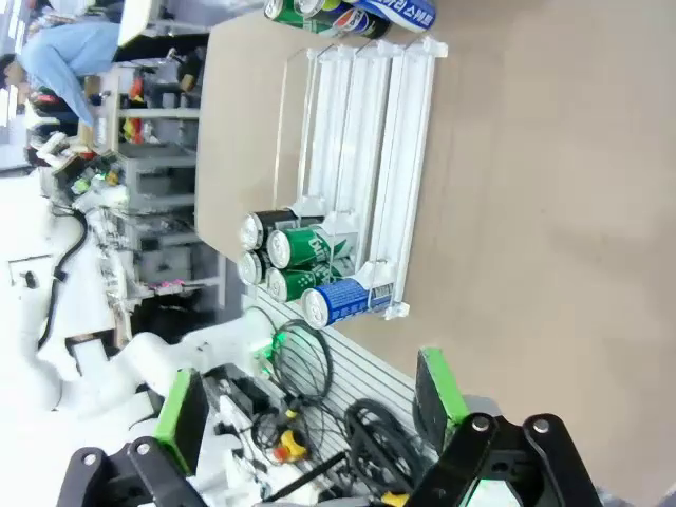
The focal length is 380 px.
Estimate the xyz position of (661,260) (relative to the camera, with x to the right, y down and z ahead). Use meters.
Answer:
(0.331, -0.002, 0.293)

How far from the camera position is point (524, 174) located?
0.40m

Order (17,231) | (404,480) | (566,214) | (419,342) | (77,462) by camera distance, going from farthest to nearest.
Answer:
(17,231) > (404,480) > (419,342) > (566,214) > (77,462)

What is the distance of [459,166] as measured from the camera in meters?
0.46

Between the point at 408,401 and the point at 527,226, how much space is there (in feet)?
1.64

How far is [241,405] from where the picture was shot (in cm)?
123.3

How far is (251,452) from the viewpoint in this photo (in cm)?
120.3

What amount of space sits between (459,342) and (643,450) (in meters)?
0.29

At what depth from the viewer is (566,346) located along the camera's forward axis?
0.38 metres

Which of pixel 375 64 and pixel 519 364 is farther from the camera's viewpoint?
pixel 375 64

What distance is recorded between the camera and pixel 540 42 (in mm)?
344

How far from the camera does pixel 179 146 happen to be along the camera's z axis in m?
2.90

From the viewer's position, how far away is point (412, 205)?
1.665 feet

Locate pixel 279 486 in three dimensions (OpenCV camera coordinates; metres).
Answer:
(-0.196, 0.749, 1.121)

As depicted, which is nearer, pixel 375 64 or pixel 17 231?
pixel 375 64

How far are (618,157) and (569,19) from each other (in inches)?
6.53

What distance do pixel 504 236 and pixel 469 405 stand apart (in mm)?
363

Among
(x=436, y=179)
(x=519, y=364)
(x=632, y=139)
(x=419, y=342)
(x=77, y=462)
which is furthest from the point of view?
(x=419, y=342)

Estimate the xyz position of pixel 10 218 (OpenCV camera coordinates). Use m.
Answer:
(-2.918, -0.390, 2.494)

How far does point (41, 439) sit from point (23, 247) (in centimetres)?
174.1

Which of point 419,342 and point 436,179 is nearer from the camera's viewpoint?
point 436,179

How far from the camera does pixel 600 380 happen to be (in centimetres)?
35.4

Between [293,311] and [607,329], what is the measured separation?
0.79 m
